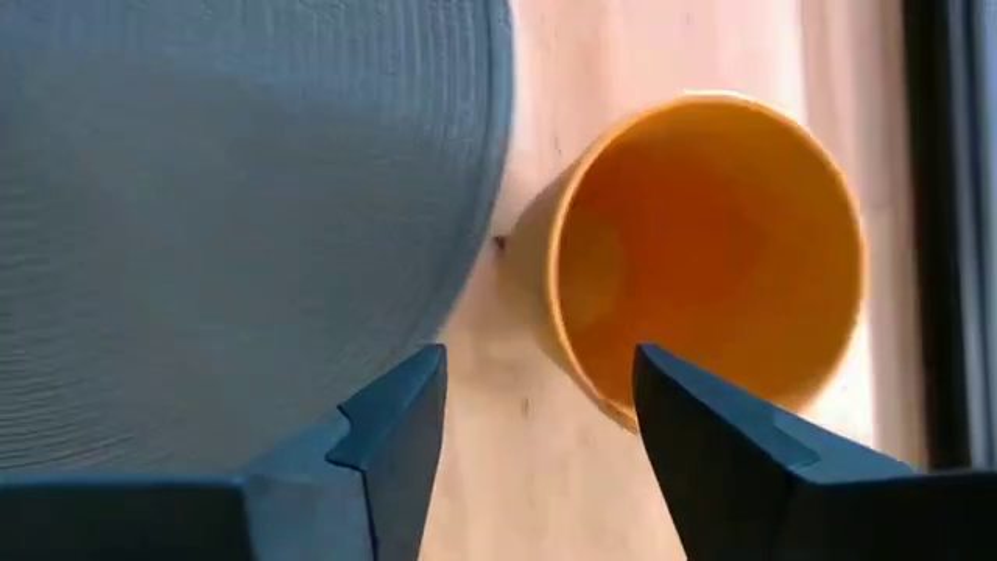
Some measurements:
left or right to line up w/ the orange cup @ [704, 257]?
right
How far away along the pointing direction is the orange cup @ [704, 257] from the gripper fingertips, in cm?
6.7 cm
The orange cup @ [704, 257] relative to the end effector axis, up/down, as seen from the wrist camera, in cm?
up by 0.3 cm
